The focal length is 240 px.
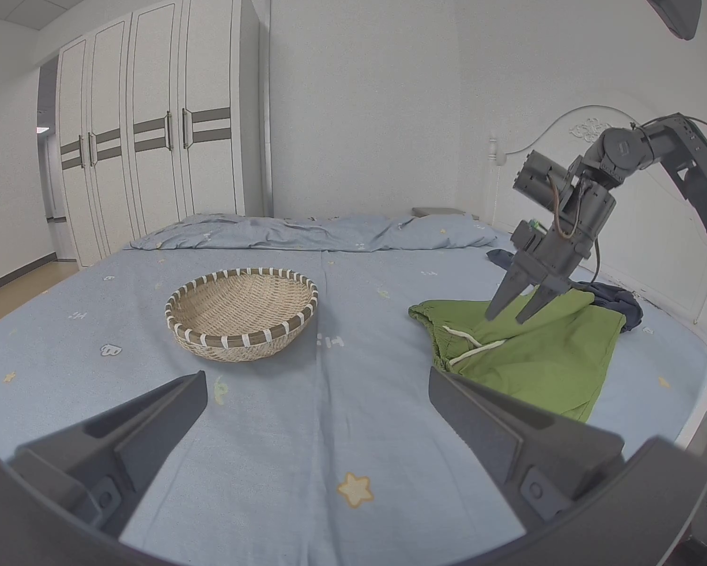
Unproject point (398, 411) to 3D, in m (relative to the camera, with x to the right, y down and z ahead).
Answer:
(0.062, 0.169, 0.306)

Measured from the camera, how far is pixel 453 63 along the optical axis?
1.46m

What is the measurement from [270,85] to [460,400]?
208.6 cm

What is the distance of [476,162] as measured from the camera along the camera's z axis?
5.170ft

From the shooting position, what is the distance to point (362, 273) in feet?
2.32

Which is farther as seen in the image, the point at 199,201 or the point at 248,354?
the point at 199,201

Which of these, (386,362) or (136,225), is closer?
(386,362)

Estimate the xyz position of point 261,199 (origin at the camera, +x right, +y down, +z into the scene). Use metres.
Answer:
(-0.688, -0.623, 1.683)

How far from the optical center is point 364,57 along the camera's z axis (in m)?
1.39

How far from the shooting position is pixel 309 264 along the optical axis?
29.40 inches

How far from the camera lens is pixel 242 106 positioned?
3.544 feet

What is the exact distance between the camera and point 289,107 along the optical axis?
148.7 centimetres

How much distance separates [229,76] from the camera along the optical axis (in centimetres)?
94.4

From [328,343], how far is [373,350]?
7.9cm

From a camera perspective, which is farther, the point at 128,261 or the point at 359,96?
the point at 359,96

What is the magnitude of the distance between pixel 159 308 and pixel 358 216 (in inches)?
35.00

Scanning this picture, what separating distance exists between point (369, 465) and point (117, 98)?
207.6cm

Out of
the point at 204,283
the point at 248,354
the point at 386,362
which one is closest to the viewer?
the point at 248,354

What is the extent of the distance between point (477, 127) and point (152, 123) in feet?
7.17

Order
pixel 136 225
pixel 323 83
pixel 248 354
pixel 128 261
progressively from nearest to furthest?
pixel 248 354 < pixel 128 261 < pixel 136 225 < pixel 323 83

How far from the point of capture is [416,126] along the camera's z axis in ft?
5.49

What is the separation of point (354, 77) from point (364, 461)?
2108 millimetres

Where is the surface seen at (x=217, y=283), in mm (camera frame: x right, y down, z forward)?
(-296, 5, 485)
